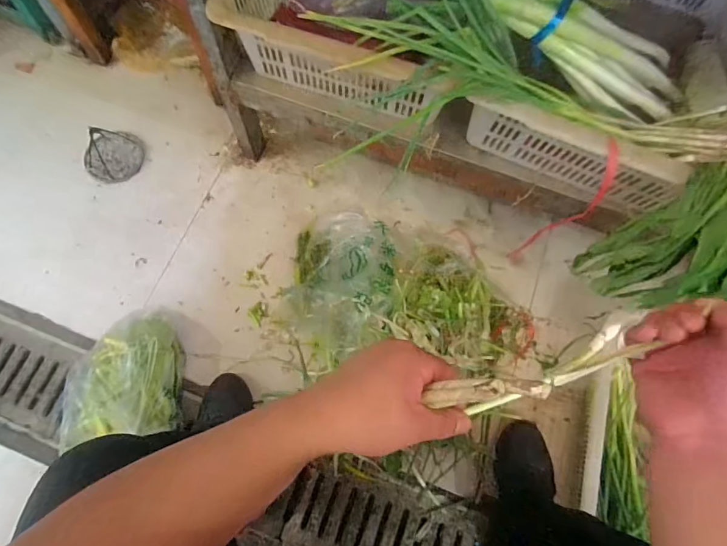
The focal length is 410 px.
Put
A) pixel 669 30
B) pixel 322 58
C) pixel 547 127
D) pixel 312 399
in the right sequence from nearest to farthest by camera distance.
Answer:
pixel 312 399, pixel 547 127, pixel 322 58, pixel 669 30

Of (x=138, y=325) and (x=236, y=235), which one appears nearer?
(x=138, y=325)

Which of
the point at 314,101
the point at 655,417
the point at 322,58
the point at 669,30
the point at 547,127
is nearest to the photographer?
the point at 655,417

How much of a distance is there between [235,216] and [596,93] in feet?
2.433

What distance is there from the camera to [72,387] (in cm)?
73.8

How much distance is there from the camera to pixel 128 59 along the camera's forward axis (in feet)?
3.544

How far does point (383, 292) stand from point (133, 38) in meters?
0.954

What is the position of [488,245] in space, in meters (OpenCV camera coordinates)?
(0.294, -0.064, 0.986)

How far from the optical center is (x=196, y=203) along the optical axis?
0.962 m

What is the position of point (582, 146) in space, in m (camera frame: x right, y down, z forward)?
(0.299, -0.173, 0.581)

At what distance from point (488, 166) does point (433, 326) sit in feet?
0.998

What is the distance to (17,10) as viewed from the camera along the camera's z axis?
3.310 ft

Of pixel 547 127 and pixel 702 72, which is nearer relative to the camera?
pixel 547 127

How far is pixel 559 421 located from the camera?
2.840 ft

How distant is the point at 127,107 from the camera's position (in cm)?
110.6

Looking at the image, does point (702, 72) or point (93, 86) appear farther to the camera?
point (93, 86)

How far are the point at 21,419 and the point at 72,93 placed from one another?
87.2cm

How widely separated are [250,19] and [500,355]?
0.767 metres

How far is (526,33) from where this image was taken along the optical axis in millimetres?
603

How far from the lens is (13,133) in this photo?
1117mm

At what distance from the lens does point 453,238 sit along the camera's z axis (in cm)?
96.4

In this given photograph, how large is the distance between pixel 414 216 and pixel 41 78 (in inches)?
42.92

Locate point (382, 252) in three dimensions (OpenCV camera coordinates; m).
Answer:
(0.037, -0.042, 0.835)
